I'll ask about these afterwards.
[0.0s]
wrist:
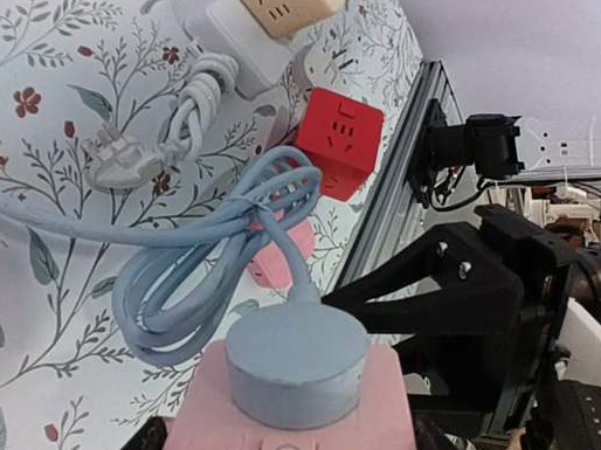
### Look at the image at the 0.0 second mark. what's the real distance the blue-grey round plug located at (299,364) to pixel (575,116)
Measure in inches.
32.2 inches

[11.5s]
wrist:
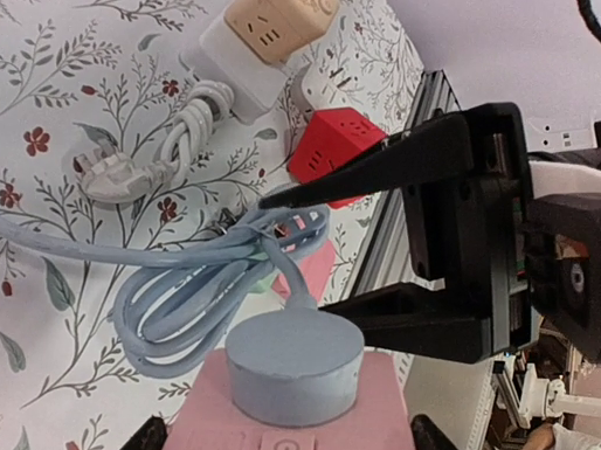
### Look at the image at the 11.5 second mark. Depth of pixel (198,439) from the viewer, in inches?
3.1 inches

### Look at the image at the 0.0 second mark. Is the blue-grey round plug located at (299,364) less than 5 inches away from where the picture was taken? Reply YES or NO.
YES

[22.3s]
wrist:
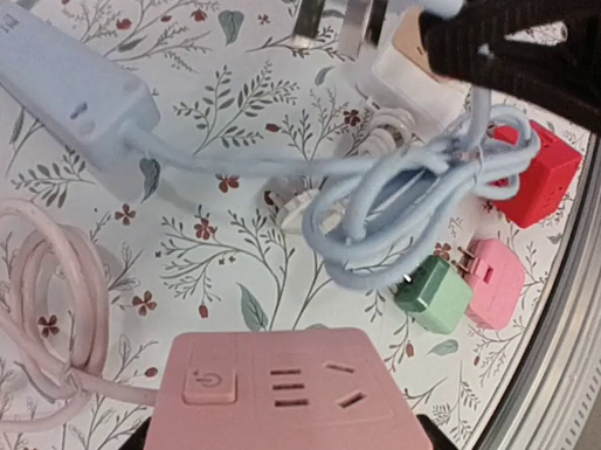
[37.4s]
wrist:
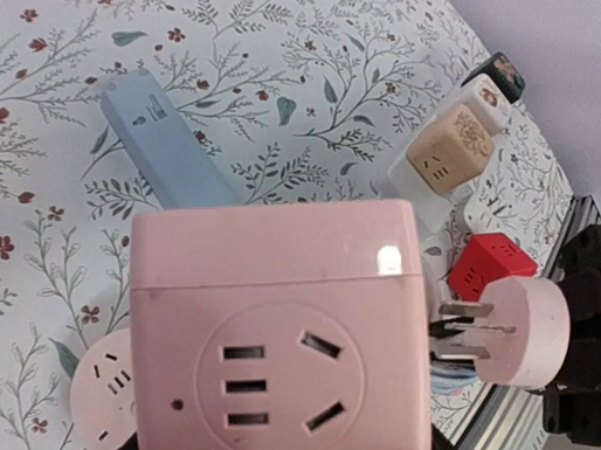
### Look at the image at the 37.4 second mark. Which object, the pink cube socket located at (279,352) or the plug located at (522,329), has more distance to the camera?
the plug

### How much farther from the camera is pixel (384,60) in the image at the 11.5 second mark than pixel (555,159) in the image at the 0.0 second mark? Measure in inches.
3.5 inches

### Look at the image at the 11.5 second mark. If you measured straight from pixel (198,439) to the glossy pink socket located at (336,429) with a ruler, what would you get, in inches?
1.3 inches

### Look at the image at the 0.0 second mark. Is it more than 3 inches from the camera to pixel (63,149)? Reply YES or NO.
YES

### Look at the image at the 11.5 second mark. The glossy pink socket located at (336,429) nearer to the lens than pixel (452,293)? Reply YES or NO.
YES

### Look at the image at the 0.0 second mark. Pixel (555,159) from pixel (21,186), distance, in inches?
20.7 inches

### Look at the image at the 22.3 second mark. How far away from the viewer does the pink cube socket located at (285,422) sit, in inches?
3.0 inches

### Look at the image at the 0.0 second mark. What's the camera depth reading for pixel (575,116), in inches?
25.4 inches

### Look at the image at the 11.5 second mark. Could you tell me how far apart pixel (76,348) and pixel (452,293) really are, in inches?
7.8 inches

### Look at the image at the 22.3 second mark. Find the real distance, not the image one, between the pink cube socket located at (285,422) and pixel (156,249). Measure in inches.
6.9 inches

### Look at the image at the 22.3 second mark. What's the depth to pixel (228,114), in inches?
10.1 inches

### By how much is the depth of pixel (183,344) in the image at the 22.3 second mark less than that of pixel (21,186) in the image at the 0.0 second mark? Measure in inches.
2.6 inches

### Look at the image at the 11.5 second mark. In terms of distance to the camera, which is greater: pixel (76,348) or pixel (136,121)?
pixel (136,121)

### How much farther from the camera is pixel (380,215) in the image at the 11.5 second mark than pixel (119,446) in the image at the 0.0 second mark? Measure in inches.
9.8 inches

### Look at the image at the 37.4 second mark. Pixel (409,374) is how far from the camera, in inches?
2.8 inches

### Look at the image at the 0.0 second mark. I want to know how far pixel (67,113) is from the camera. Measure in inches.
7.4 inches

